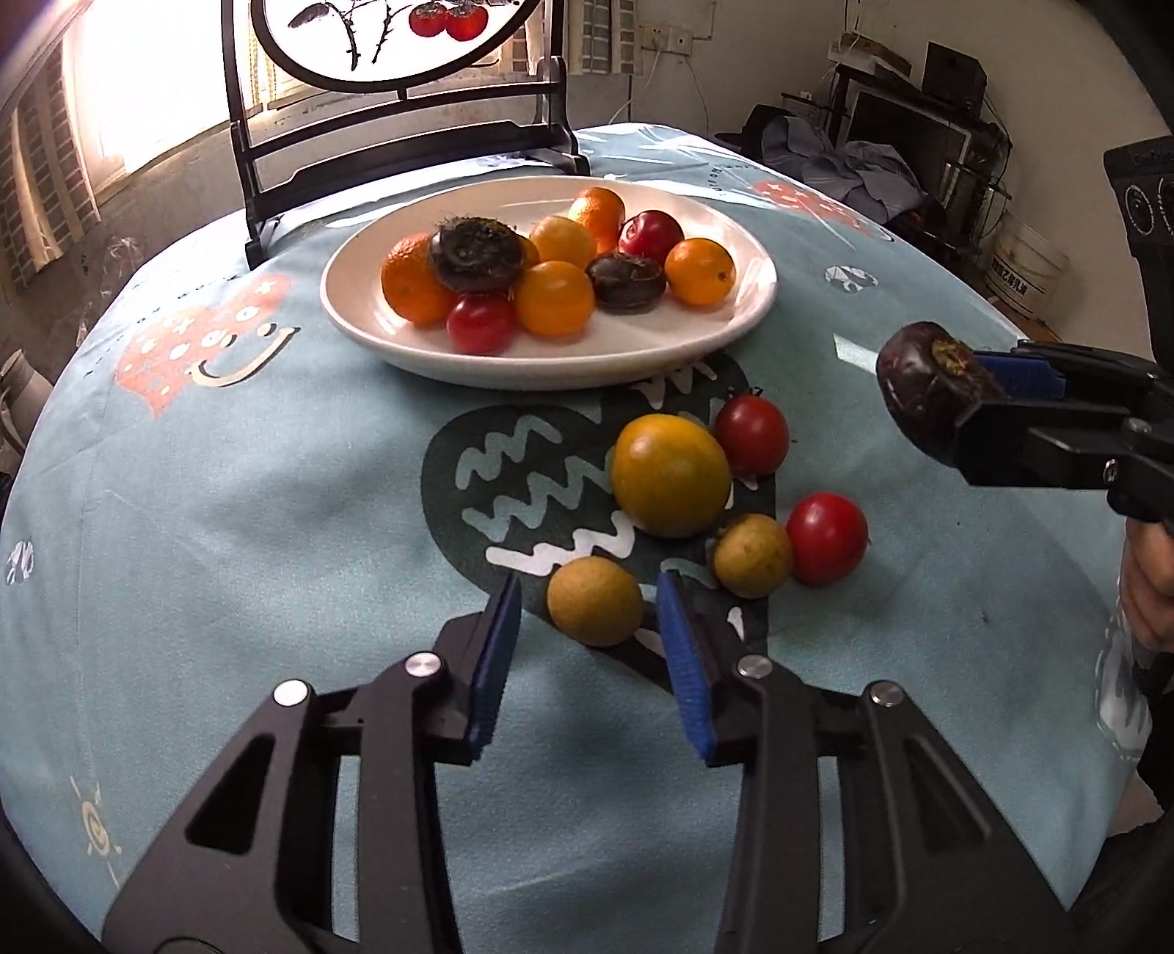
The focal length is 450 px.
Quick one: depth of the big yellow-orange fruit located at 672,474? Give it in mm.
Maybe 134 mm.
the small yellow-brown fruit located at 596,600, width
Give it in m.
Just about 0.026 m.
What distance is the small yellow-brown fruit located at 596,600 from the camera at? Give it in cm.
That's 11.7 cm.
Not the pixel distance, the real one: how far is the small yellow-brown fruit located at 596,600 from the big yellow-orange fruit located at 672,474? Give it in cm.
~4.4 cm
